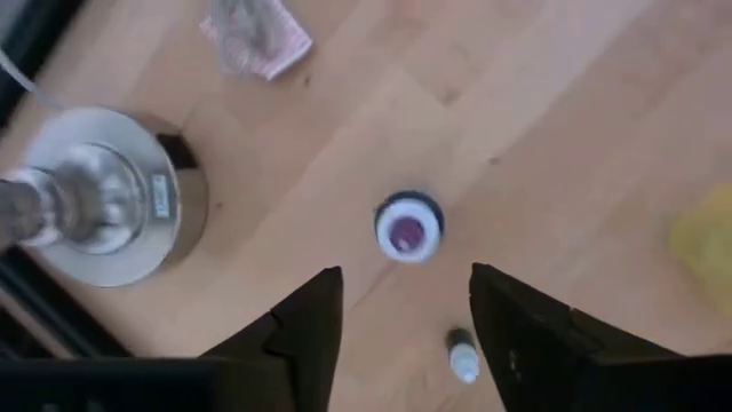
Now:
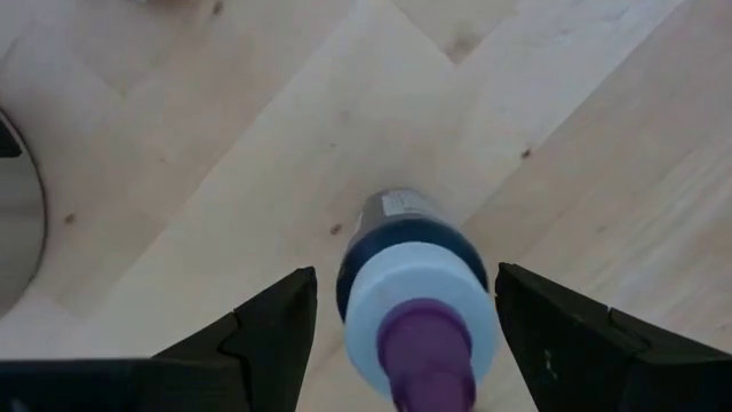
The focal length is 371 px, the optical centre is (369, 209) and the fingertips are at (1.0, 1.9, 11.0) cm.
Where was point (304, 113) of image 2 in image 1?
[357, 141]
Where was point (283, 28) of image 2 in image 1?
[345, 90]
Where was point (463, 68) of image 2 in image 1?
[451, 110]
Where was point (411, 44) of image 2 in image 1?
[419, 97]
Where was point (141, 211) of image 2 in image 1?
[260, 200]
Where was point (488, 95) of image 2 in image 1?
[468, 126]
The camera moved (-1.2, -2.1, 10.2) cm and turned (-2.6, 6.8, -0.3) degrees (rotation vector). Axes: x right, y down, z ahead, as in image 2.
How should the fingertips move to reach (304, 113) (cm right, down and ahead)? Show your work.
In image 1: (357, 141)
Lens distortion: small
Corrected for the turn = (357, 141) rotated by (2.6, -6.8, 0.3) degrees = (313, 122)
Shift in x = 313 - 304 = 9 px, too small to triangulate
Estimated depth ≈ 15.7 cm
Right of the camera = (x - centre x) × depth / focal length = (304 - 369) × 15.7 / 371 = -2.8 cm
Down from the camera = (y - centre y) × depth / focal length = (113 - 209) × 15.7 / 371 = -4.1 cm
From the fingertips = (right, down, depth) - fingertips = (-2.8, -4.1, 15.7) - (1.0, 1.9, 11.0) = (-3.8, -6.0, 4.7) cm
If I closed now, would that point be between the fingertips? no
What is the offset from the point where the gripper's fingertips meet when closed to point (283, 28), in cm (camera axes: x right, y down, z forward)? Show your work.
In image 1: (345, 90)
Lens distortion: small
Corrected for the turn = (345, 90) rotated by (2.6, -6.8, 0.3) degrees = (300, 69)
Shift in y = 69 - 28 = 41 px
Pixels from centre = 69 - 209 = -140 px
Depth = (focal length × move down - pixels from centre × move ahead) / shift = (371 × (-2.1) - (-140) × 10.2) / 41 = (-779.1 - (-1428)) / 41 = 648.9 / 41 = 15.8 cm
Right of the camera = (x - centre x) × depth / focal length = (283 - 369) × 15.8 / 371 = -3.7 cm
Down from the camera = (y - centre y) × depth / focal length = (28 - 209) × 15.8 / 371 = -7.7 cm
From the fingertips = (right, down, depth) - fingertips = (-3.7, -7.7, 15.8) - (1.0, 1.9, 11.0) = (-4.7, -9.6, 4.8) cm
If I closed now, would that point be between the fingertips? no
